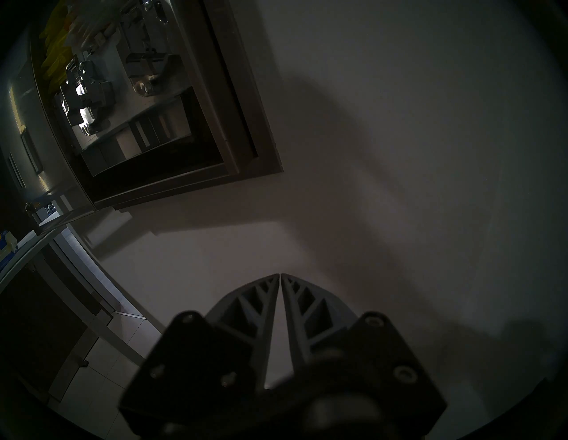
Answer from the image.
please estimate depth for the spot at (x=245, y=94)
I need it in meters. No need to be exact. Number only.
0.22
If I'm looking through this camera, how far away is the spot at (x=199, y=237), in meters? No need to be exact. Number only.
0.36
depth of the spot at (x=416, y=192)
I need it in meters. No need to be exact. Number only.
0.23
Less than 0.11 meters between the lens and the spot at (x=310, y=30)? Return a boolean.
False
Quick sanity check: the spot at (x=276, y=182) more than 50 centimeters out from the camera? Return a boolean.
False
